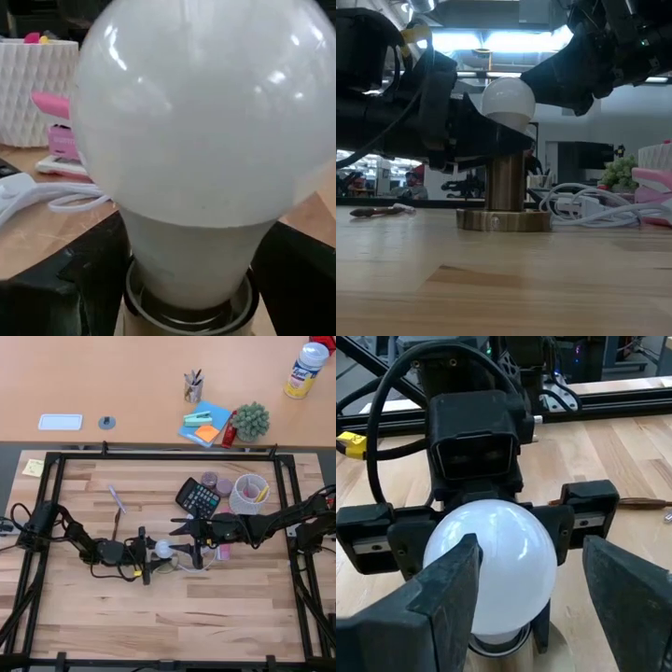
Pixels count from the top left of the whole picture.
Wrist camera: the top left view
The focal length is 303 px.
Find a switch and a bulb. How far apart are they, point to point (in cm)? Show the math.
Switch: at (0, 202), depth ≈ 21.0 cm
Bulb: at (210, 122), depth ≈ 4.7 cm
Difference across the image ≈ 11.9 cm
Depth difference = 21.0 − 4.7 = 16.3 cm
Straight-line distance = √(difference across the image² + depth difference²) = √(11.9² + 16.3²) = 20.2 cm
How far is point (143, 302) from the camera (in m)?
0.087
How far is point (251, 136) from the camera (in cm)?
4.7
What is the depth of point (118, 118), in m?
0.052
